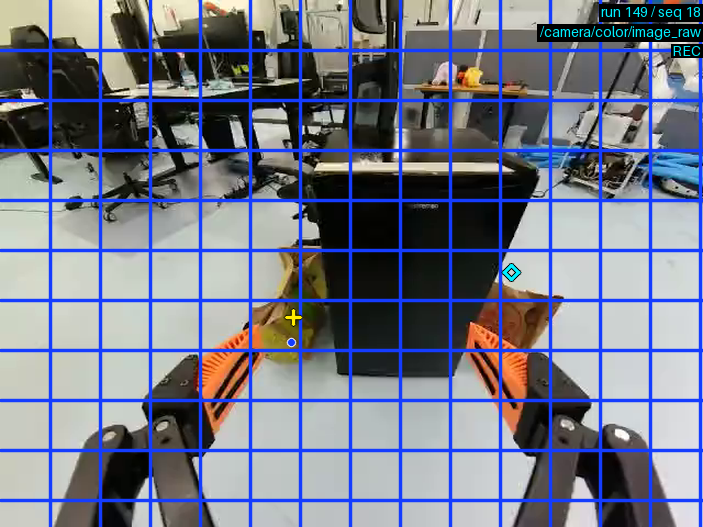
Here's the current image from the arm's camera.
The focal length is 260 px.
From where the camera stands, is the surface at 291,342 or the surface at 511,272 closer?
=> The surface at 291,342.
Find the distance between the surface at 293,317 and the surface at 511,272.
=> 121.4 centimeters.
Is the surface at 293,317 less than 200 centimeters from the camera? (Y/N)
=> Y.
